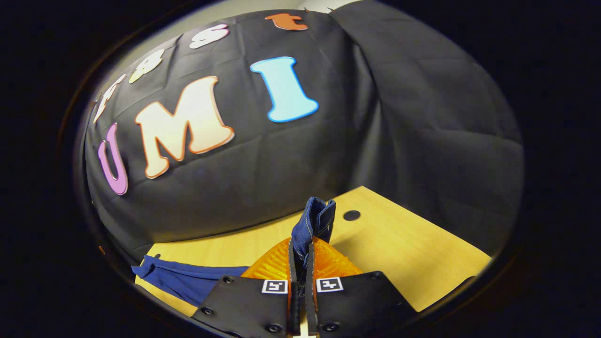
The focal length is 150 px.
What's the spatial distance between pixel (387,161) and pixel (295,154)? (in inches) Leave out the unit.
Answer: 18.0
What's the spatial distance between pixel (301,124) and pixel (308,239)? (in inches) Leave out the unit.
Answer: 16.2
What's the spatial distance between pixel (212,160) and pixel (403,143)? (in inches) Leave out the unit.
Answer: 30.9
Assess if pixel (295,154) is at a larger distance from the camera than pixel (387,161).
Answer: No
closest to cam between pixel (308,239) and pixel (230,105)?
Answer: pixel (308,239)
